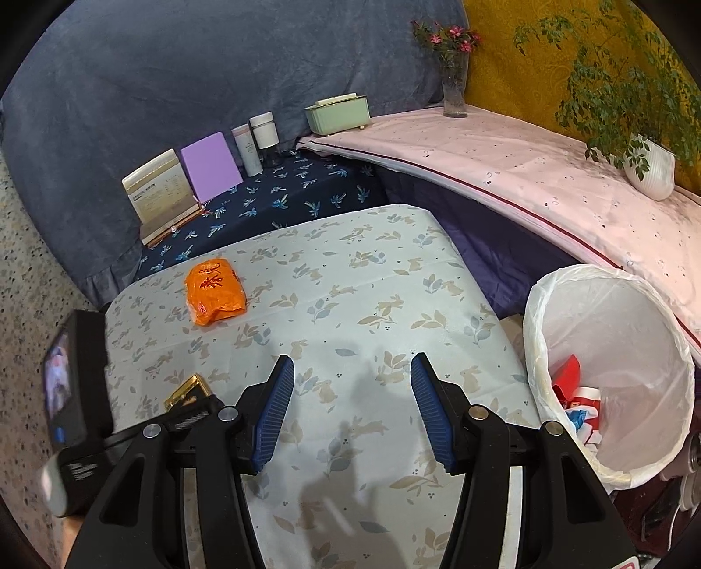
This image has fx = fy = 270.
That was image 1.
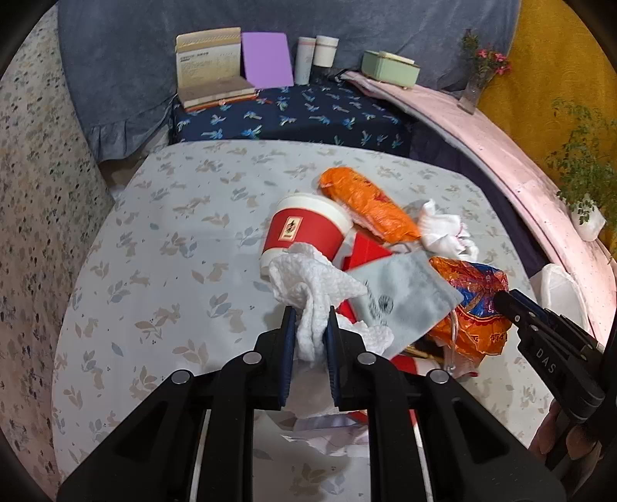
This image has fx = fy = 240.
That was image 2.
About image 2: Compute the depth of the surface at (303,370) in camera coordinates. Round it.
The camera is 10 cm from the surface at (303,370).
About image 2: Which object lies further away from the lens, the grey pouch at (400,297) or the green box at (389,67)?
The green box is further.
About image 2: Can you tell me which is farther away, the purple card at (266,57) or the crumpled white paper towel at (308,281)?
The purple card is more distant.
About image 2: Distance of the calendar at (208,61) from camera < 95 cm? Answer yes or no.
Yes
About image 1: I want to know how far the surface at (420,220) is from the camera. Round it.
It's roughly 38 cm from the lens.
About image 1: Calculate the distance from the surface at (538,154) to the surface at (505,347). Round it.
Best guess: 53 cm.
